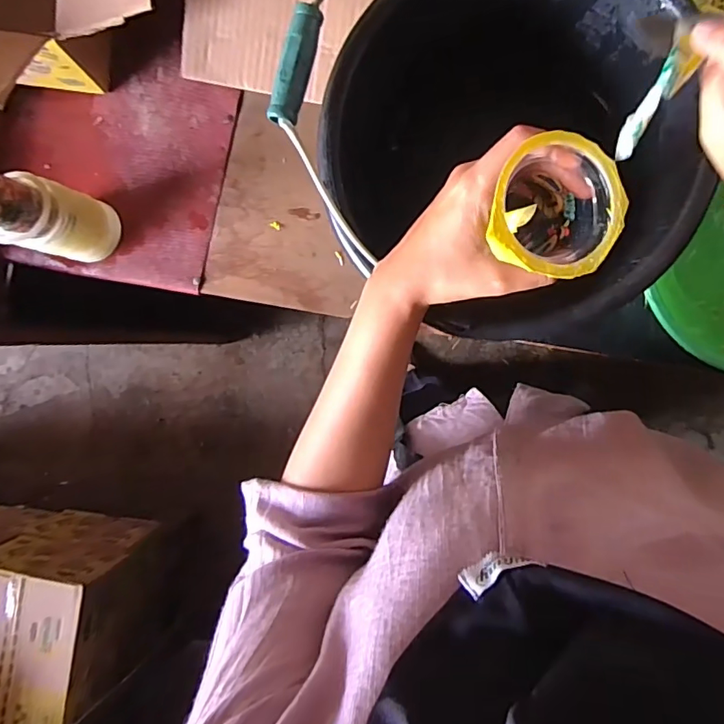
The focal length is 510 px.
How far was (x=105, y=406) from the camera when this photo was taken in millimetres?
1373

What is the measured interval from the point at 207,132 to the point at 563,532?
573 millimetres

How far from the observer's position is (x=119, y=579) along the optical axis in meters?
1.08

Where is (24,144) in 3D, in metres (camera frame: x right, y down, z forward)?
(-0.402, -0.266, 0.637)

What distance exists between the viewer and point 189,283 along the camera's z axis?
60.5cm

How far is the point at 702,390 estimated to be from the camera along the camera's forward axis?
3.750ft

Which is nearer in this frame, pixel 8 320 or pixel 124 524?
pixel 8 320

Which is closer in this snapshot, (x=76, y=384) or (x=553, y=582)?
(x=553, y=582)

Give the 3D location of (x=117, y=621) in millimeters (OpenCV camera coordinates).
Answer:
(-454, 484, 1080)

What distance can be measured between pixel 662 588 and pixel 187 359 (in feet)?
4.12

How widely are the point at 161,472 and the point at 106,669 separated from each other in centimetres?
41.3

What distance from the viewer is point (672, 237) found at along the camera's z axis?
0.31 m

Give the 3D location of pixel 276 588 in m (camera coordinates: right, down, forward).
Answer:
(-0.047, 0.127, 0.314)

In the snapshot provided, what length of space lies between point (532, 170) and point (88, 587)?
103.0cm

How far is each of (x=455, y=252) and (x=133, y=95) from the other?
21.01 inches

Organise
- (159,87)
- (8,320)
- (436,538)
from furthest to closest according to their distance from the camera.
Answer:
(8,320) → (159,87) → (436,538)

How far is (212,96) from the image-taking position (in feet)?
1.96

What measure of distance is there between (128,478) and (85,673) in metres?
0.43

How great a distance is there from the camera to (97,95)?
617mm

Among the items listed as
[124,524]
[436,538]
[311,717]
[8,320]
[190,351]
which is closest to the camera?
[311,717]

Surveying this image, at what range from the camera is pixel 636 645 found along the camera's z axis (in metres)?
0.20

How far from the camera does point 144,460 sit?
53.00 inches

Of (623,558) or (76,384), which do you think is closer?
(623,558)
